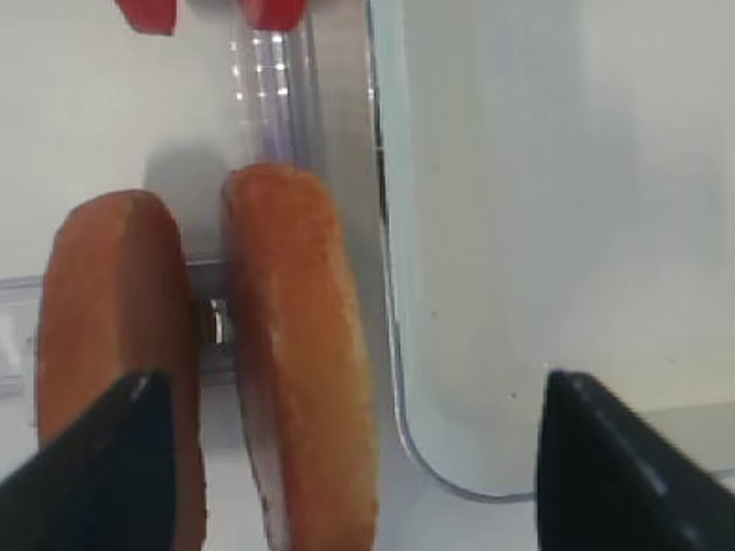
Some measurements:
how far away is pixel 393,207 from the camera in this shot
(in cm) Answer: 25.7
Depth reading at pixel 309,260? (in cm) Answer: 17.4
Tell me whether pixel 422,38 is closer to the camera than pixel 367,378. Answer: No.
Depth ordering question: pixel 267,187 in front of pixel 200,292 relative to the camera? Answer: Yes.
